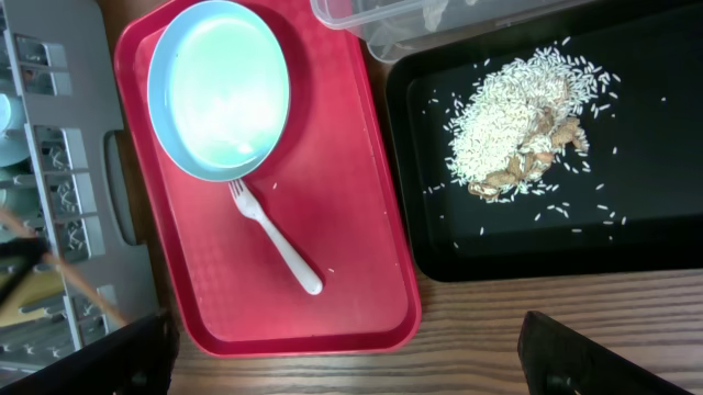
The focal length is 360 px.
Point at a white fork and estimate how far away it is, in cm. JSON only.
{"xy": [247, 204], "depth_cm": 38.8}
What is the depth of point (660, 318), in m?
0.275
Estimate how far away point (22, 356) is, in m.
0.469
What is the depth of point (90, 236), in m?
0.410
